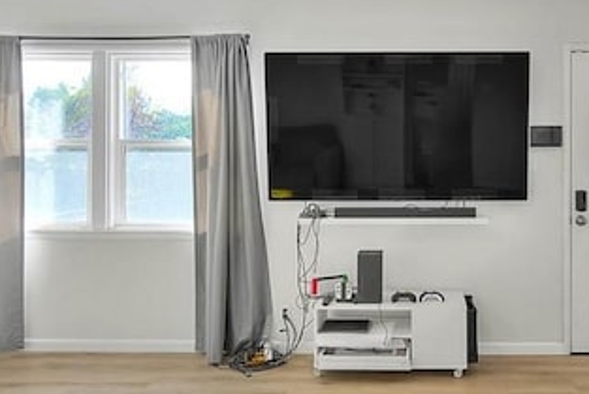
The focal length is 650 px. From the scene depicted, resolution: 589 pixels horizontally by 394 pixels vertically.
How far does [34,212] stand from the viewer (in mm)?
4889

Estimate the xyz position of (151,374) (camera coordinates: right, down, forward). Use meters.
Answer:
(-0.90, 1.13, 4.28)

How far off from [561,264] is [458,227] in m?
0.77

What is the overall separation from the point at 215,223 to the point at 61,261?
1.21 meters

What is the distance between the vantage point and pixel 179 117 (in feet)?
15.5

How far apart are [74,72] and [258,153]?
1456mm

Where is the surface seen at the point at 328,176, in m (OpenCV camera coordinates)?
(0.24, -0.14, 4.43)

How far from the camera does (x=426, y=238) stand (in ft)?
14.6

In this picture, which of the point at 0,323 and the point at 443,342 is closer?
the point at 443,342

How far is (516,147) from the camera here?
4.26m

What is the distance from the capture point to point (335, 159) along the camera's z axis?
4.40m

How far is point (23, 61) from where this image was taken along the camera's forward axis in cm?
485

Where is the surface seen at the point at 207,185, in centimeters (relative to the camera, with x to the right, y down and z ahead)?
(-57, -8, 451)

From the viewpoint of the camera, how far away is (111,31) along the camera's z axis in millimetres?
4724

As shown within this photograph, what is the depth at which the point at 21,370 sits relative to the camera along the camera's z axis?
4434 mm

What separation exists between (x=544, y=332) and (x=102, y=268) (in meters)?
3.14

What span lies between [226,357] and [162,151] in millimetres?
1507

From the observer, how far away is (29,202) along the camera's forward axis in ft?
16.1

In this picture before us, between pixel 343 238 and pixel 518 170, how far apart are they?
1.30m
